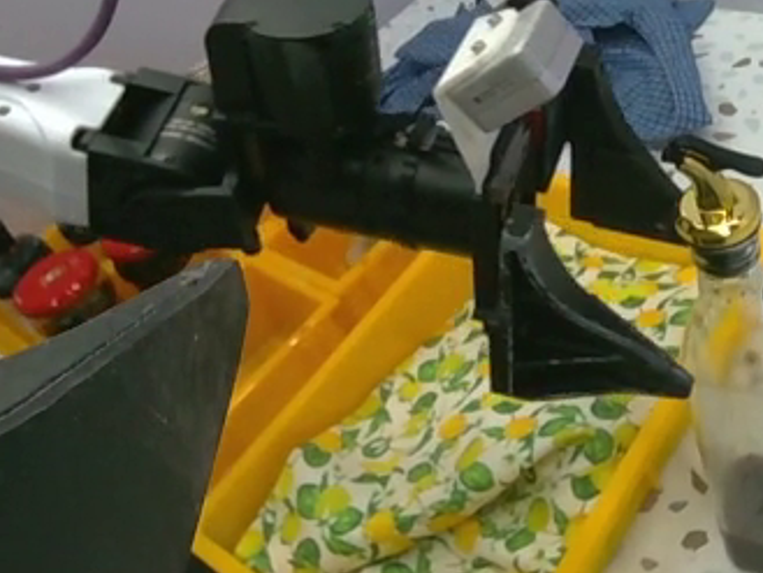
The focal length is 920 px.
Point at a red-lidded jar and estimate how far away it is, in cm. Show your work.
Location: (66, 291)
Edges: (19, 312), (100, 272)
Span in pixels = sqrt((100 - 19)^2 + (312 - 272)^2) = 90 px
True span ≈ 6.4 cm
Depth = focal length * true span / span in pixels = 920 * 6.4 / 90 = 65.4 cm
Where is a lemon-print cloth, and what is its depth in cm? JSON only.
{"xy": [427, 511], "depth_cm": 55.0}
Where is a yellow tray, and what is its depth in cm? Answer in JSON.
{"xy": [335, 321], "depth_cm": 67.6}
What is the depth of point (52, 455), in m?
0.089
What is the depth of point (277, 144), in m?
0.406
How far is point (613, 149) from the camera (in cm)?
44.2
